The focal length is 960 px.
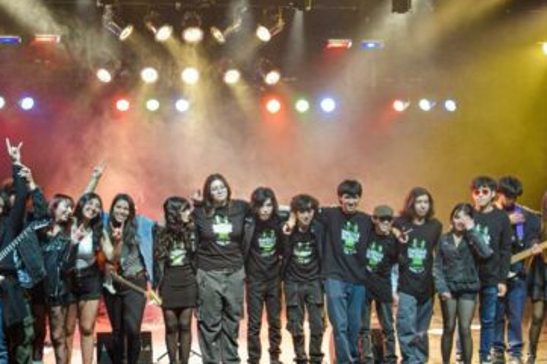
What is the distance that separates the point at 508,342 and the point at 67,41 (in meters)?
10.2

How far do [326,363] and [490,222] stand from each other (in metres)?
2.68

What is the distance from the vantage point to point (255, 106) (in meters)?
19.1

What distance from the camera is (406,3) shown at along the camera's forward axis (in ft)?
42.3

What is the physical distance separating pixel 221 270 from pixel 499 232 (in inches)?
123

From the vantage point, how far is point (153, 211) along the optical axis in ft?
62.4

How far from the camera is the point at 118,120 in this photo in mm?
18701

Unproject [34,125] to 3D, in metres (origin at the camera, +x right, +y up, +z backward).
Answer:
(-4.55, 1.07, -18.33)

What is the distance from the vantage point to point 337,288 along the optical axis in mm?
10550

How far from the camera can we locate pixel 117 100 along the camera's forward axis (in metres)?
18.1

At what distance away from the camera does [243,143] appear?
19.3m

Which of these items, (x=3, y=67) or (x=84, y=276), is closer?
(x=84, y=276)

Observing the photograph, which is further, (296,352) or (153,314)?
(153,314)

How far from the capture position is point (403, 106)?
18801 millimetres

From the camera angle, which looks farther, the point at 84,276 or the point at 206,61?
the point at 206,61

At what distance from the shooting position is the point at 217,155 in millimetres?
19233

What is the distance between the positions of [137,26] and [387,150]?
5652mm

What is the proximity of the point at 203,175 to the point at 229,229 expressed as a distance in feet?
29.3

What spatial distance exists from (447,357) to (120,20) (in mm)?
8957

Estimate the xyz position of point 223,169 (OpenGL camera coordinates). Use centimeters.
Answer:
(-100, 25, -1925)

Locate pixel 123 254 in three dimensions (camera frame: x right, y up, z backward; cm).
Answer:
(-159, -76, -1013)
